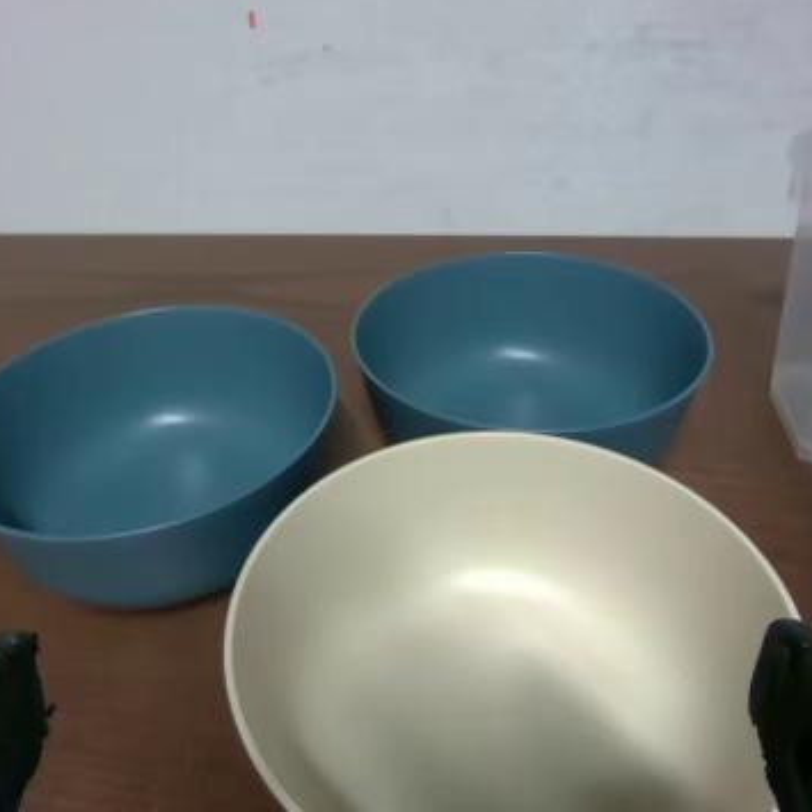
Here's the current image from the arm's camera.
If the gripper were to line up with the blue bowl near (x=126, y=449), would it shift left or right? Should be left.
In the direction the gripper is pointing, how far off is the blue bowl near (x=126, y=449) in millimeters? 271 mm from the fingertips.
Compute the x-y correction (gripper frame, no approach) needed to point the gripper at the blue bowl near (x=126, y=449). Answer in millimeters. Go 135 mm left and 124 mm down.
